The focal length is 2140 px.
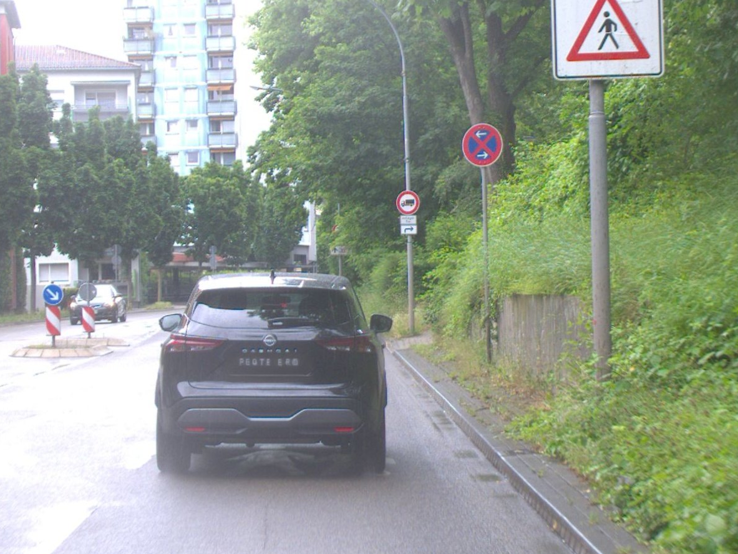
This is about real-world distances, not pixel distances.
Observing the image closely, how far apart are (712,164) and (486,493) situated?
6016 millimetres

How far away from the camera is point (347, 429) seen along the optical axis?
623 inches

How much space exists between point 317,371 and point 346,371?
0.21 m

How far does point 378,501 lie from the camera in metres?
15.0

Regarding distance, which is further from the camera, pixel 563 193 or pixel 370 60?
pixel 370 60

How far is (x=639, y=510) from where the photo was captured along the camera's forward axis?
12.4 m

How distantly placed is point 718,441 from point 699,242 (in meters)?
8.81

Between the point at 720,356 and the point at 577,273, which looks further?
the point at 577,273

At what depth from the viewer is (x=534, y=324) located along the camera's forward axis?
2685cm

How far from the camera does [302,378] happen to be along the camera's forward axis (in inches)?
619

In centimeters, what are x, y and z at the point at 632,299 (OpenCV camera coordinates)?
(206, 18, 1685)

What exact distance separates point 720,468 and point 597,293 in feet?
27.7

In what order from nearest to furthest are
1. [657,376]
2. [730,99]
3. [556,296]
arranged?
[657,376]
[730,99]
[556,296]

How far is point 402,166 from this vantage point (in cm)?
6404

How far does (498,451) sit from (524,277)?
331 inches

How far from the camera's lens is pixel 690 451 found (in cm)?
1065

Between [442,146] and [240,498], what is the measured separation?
46.7 m

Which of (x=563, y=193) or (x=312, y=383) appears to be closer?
(x=312, y=383)

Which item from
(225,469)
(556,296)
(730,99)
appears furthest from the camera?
(556,296)

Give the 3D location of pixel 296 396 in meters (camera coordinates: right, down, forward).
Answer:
(-0.53, 0.88, 15.83)

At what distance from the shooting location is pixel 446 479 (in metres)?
16.5

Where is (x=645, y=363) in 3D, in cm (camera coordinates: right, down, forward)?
(177, 55, 1378)

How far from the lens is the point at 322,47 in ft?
254
